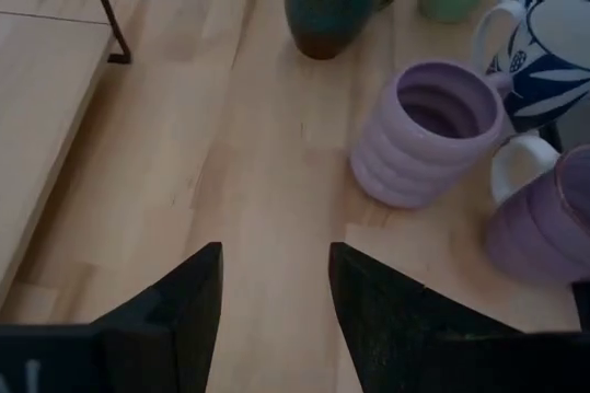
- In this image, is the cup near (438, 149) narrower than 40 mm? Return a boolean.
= False
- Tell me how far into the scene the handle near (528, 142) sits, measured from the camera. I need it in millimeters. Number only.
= 269
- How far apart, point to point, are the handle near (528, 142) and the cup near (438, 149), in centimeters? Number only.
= 8.6
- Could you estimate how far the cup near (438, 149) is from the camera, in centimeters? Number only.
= 24.6
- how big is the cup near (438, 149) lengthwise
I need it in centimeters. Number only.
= 12.3
